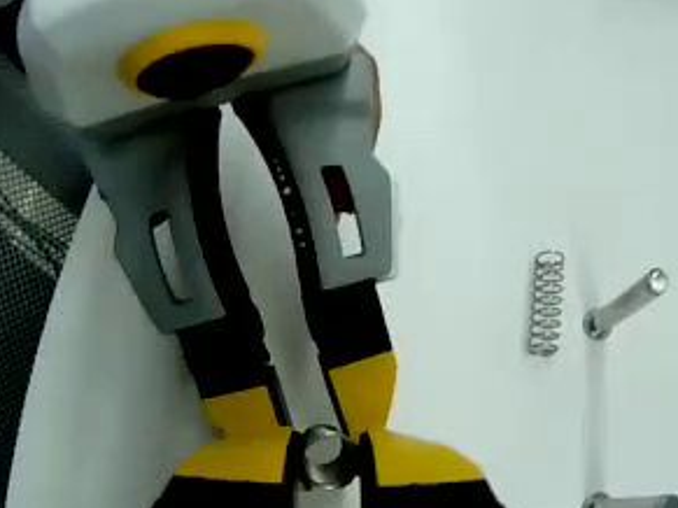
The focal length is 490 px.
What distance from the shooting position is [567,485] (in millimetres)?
191

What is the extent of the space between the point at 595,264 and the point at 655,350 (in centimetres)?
6.0

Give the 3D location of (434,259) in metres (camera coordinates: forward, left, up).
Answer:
(0.240, -0.047, -0.003)

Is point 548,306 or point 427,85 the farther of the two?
point 427,85

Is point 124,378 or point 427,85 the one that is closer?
point 124,378

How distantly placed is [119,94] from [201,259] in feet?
0.18

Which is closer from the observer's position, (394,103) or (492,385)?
(492,385)

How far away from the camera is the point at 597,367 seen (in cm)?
21.6

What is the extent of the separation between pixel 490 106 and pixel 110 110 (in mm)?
248

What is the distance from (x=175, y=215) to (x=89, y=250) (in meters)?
0.14

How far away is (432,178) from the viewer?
0.26 metres

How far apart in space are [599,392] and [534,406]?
0.04 m

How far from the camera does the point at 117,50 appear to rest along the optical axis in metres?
0.07

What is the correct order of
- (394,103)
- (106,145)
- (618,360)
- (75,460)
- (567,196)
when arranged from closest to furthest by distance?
(106,145) → (75,460) → (618,360) → (567,196) → (394,103)

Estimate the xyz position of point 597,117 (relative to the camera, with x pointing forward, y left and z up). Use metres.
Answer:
(0.288, -0.175, 0.088)

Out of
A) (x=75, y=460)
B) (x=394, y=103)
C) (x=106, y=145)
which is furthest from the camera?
(x=394, y=103)

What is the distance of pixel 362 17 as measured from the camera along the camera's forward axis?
0.10m

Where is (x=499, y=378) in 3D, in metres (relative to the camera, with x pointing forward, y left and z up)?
(0.214, -0.074, -0.059)

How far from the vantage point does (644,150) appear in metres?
0.28

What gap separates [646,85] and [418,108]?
19.6 centimetres

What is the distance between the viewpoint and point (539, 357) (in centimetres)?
21.9

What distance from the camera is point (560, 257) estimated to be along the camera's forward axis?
0.24 metres

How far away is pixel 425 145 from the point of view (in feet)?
0.89
